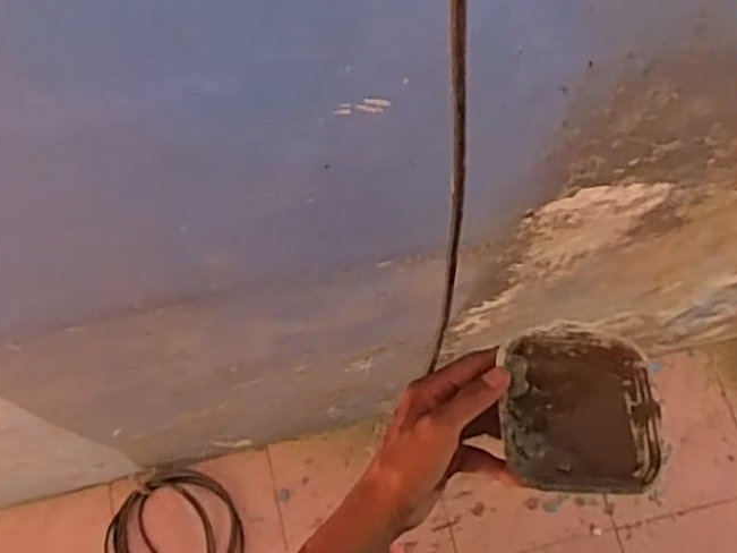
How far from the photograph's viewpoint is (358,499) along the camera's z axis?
52.9 centimetres

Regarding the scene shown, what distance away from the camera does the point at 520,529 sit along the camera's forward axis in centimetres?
144.6

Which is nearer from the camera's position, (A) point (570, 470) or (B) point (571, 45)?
(B) point (571, 45)

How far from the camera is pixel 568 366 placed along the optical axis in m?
0.60

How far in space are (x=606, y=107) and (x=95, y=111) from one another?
0.36m

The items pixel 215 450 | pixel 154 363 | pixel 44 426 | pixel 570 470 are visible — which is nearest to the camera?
pixel 570 470

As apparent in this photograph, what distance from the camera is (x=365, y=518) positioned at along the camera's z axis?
1.726 feet

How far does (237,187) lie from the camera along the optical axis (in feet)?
1.85

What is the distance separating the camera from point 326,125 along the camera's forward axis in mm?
519

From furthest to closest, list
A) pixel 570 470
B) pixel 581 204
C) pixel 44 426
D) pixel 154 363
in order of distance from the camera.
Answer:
pixel 44 426
pixel 154 363
pixel 581 204
pixel 570 470

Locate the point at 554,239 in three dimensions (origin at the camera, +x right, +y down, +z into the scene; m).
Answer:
(0.194, -0.038, 0.827)

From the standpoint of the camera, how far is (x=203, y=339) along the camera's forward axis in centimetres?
86.5

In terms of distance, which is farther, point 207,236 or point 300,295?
point 300,295

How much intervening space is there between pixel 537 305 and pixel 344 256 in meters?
0.40

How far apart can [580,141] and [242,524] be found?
1.00 m

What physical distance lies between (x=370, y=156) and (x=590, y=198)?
27.1 cm

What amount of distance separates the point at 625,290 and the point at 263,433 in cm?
66.8

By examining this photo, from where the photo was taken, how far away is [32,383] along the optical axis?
852 millimetres

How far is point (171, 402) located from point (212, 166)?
2.039ft

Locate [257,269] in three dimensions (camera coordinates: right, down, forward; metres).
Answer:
(-0.101, -0.007, 0.719)

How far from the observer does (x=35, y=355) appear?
77.8 centimetres

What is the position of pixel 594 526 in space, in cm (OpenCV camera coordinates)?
(41.1, 45.4, 144.2)

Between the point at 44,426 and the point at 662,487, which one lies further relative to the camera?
the point at 662,487
